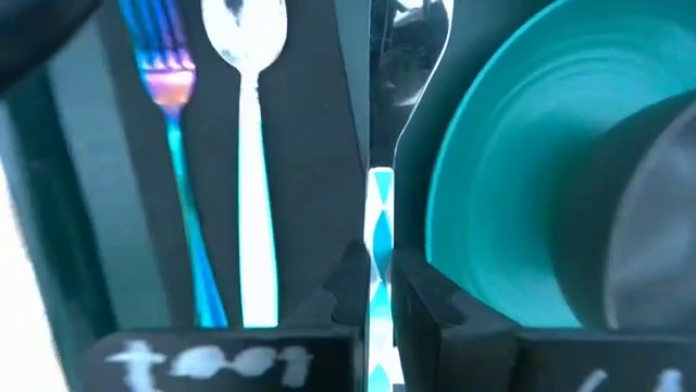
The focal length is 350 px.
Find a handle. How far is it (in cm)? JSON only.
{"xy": [257, 246], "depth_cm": 20.1}
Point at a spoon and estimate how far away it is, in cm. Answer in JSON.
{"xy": [245, 25], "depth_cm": 18.0}
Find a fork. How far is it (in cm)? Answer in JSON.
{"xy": [150, 15], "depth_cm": 17.5}
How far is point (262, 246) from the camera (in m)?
0.201
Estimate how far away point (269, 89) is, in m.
0.189
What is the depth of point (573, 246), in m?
0.166
